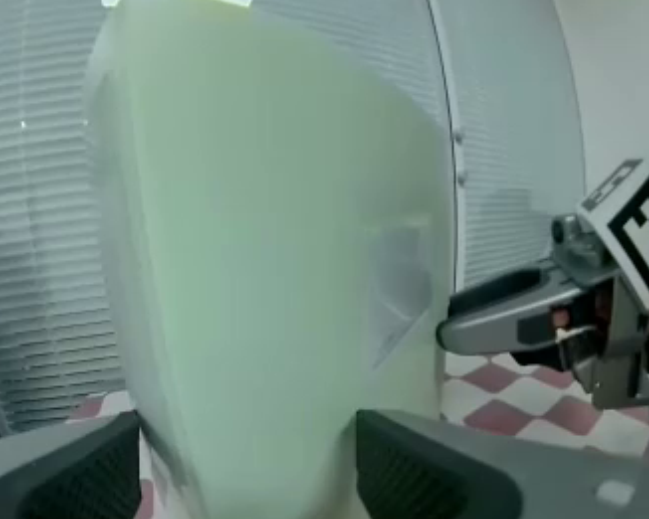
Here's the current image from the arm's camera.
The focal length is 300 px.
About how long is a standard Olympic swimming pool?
50 meters
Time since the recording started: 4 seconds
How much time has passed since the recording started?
4 seconds have passed since the recording started.
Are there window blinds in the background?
Yes, there are blinds in the background.
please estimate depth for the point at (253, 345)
The point at (253, 345) sits about 2.5 in away.
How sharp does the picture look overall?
Soft and slightly blurry
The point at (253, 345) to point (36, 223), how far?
That's roughly 20.8 in.
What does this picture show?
A large pale green translucent object is held up close between gripper fingers, with window blinds, a checkered surface and another robotic gripper behind it.
